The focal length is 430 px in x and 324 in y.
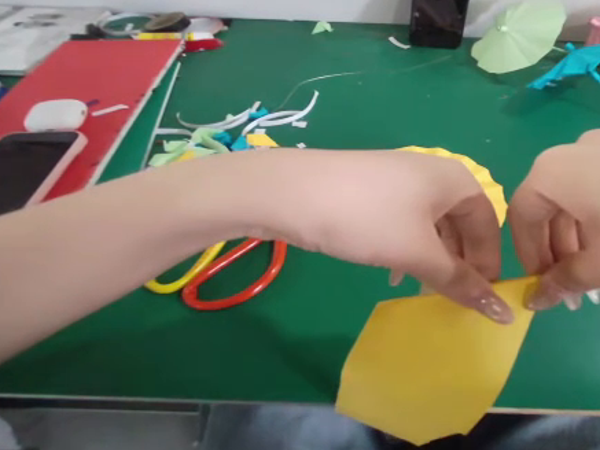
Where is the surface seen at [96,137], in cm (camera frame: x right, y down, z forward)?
(-19.3, -11.8, 48.3)

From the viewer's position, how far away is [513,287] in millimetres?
170

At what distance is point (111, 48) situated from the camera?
60.9 cm

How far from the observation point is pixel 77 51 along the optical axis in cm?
61.6

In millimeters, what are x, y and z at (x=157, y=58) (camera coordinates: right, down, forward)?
(-177, -282, 575)

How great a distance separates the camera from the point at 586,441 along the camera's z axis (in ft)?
1.23

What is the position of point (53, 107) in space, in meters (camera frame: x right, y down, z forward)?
(-0.239, -0.161, 0.497)

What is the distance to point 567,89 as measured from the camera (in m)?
0.46

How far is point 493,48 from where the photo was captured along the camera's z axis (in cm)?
46.2

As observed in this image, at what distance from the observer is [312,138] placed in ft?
1.53

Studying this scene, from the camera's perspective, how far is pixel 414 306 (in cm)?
18.1

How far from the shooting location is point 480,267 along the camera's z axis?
0.17 m
